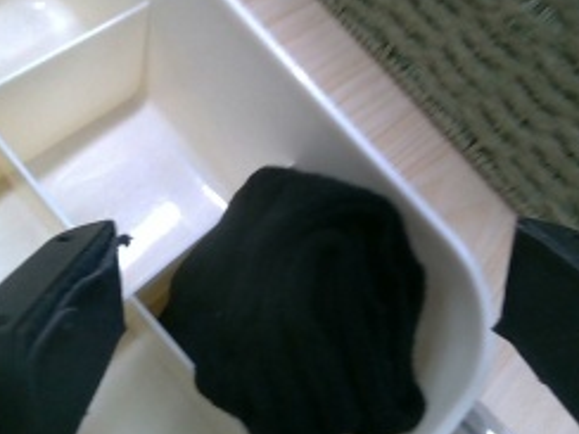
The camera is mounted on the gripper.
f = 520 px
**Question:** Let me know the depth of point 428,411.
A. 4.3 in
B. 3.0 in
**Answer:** A

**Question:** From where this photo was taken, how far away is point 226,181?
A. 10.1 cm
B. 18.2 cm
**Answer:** B

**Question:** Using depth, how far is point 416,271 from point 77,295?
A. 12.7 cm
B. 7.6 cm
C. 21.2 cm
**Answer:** B

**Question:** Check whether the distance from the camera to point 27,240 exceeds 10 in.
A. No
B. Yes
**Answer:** A

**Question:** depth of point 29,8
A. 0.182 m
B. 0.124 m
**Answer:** A

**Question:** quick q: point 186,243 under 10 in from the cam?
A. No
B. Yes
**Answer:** B

